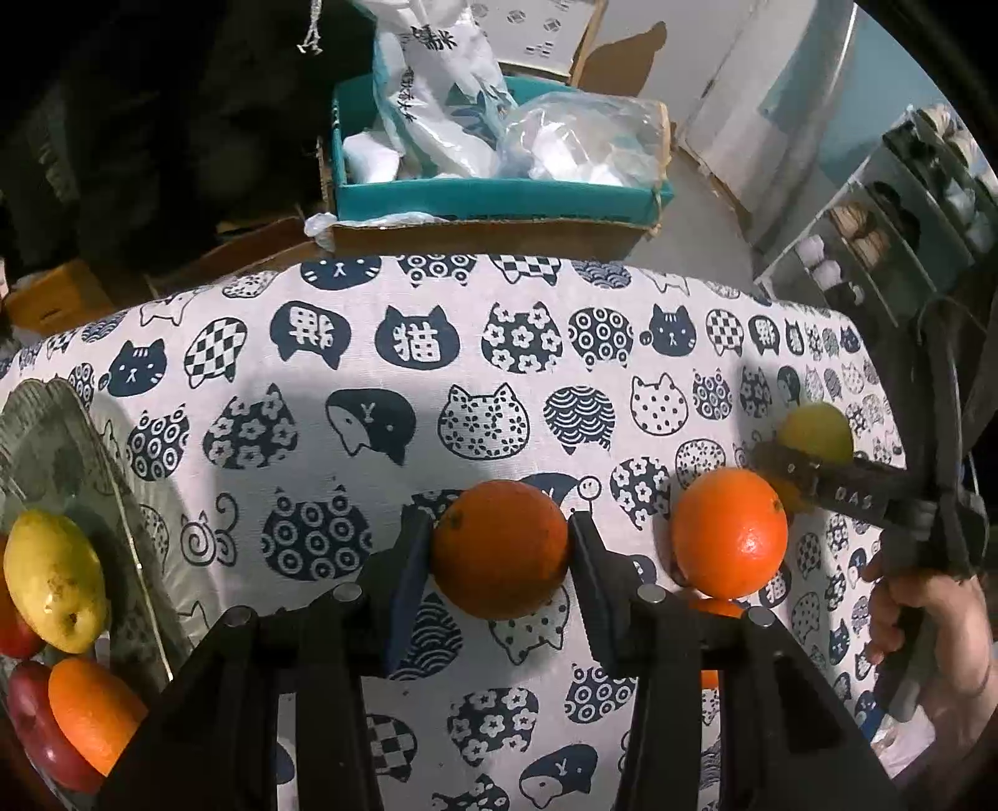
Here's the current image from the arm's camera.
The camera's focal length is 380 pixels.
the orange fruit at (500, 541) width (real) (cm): 4.0
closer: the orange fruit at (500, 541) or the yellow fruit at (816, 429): orange fruit
